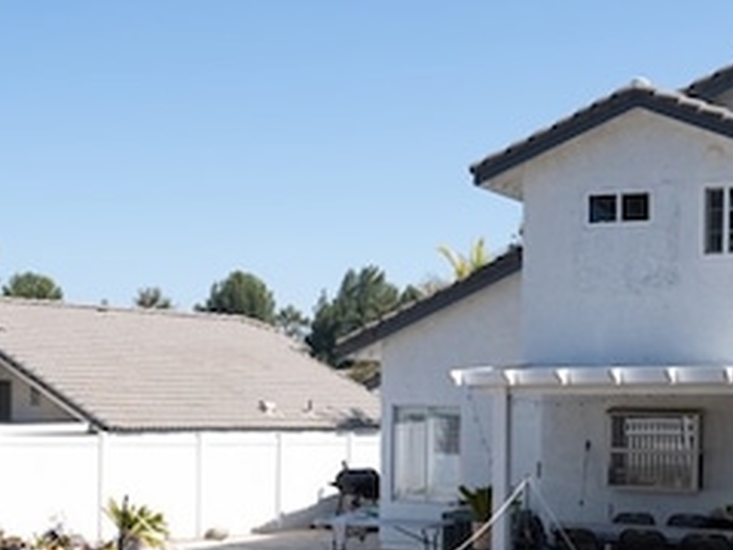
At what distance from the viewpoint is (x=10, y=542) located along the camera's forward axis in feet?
72.4

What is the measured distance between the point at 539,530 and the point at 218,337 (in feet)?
66.8

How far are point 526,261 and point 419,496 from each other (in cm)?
522

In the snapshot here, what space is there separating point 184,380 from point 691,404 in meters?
16.6

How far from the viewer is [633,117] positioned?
1866 cm

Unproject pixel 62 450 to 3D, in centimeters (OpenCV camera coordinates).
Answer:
(-557, 324, 2484)

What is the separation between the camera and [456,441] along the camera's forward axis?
22.3m

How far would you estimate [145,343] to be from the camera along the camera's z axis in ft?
115

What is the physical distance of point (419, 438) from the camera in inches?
893

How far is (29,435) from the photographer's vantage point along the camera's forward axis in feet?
82.0

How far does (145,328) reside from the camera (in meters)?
36.5

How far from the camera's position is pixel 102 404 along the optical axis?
29.6m

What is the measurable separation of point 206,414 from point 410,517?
1018 cm

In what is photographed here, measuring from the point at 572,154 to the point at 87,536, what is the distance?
39.3ft

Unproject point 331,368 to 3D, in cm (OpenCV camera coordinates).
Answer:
(-105, 284, 4073)

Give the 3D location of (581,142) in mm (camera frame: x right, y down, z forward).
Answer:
(3024, -1839, 19034)

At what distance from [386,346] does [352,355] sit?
38.5 inches

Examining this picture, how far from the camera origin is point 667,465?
19.5 m
